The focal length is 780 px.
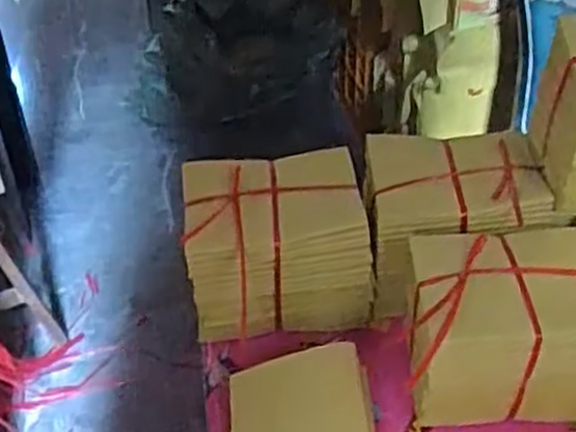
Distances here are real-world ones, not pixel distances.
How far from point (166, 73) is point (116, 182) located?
1.068 ft

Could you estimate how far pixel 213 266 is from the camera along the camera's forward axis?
682 mm

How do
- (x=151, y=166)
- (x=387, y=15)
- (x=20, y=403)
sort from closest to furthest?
(x=20, y=403)
(x=387, y=15)
(x=151, y=166)

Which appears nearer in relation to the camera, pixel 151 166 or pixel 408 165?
pixel 408 165

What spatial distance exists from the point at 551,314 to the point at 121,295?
4.297ft

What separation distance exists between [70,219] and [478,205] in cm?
145.2

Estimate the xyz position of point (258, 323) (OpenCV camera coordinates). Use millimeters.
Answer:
(-27, 101, 743)

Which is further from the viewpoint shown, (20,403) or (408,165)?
(20,403)

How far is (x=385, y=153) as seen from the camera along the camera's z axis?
0.750 m

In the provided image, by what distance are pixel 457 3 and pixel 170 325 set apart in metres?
0.893

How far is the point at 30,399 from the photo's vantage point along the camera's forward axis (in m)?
1.581

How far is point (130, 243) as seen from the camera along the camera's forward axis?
1.879 m

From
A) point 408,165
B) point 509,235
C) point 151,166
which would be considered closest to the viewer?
point 509,235

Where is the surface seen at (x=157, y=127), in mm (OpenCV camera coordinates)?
(-354, -242, 2142)

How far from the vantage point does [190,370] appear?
5.337 ft

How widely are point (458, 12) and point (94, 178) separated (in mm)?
1114

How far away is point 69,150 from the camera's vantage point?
7.250 feet

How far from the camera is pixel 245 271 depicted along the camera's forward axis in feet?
2.251

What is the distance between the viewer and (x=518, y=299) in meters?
0.614

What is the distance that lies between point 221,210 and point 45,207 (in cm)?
131.2

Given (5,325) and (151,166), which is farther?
(151,166)

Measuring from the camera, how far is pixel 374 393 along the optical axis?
2.320 feet

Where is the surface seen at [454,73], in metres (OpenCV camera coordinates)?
(0.327, -0.281, 1.501)
